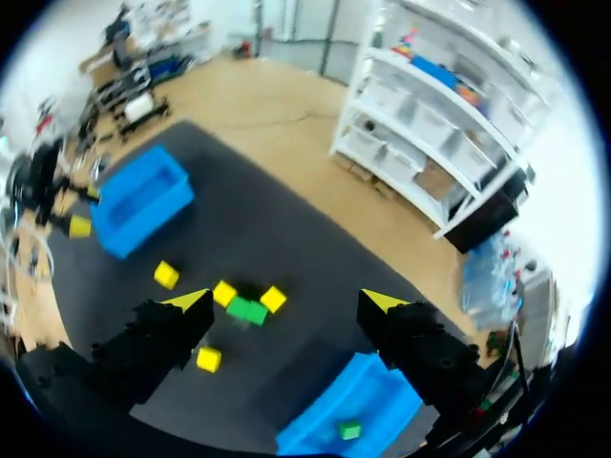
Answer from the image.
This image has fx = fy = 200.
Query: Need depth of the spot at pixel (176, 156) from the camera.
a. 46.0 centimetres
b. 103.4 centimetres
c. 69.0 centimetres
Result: a
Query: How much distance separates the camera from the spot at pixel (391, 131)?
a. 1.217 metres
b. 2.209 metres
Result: a
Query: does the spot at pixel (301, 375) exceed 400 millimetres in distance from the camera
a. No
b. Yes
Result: a
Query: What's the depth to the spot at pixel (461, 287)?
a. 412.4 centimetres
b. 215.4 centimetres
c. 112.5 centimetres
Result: c
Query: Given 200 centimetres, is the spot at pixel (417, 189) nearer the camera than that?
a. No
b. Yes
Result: b
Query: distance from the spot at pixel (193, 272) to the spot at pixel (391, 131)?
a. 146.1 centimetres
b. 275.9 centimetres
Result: a
